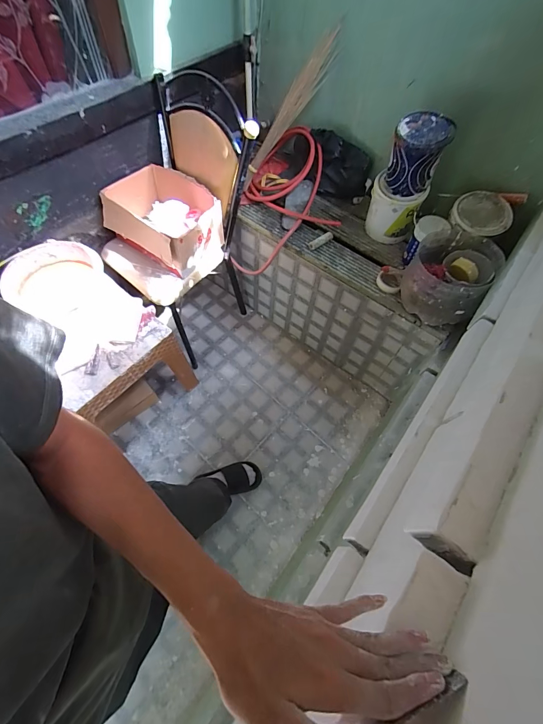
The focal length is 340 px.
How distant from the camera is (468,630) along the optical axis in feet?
0.89

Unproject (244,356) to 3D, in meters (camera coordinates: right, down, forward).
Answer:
(-0.128, -0.027, 1.611)

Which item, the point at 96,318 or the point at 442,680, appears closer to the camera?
the point at 442,680

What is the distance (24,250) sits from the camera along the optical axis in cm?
102.2

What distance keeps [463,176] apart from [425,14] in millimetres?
432

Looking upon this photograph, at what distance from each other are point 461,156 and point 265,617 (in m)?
1.31

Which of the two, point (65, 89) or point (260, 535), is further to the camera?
point (260, 535)

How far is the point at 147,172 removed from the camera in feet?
3.89

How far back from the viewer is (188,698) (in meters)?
1.05

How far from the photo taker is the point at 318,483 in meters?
1.36

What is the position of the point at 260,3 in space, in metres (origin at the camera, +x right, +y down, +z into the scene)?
(-0.035, -1.139, 1.072)

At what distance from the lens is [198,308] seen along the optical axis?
5.623 feet

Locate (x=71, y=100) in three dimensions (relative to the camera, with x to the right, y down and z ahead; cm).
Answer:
(-54.0, -70.7, 91.1)

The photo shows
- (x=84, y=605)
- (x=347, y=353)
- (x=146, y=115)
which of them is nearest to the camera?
(x=84, y=605)

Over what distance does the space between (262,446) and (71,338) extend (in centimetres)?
81.6

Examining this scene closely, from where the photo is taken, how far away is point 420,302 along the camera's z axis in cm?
101.6

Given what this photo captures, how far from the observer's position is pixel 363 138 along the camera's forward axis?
3.947 feet

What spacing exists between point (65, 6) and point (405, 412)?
4.373 ft

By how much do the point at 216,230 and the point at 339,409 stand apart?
89.0 centimetres

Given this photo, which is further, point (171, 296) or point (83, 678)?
point (171, 296)

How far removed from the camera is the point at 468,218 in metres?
1.05

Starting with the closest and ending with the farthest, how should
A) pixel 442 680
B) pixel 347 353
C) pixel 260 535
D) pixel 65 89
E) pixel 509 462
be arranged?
pixel 442 680
pixel 509 462
pixel 65 89
pixel 260 535
pixel 347 353

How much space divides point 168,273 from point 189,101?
0.53 meters
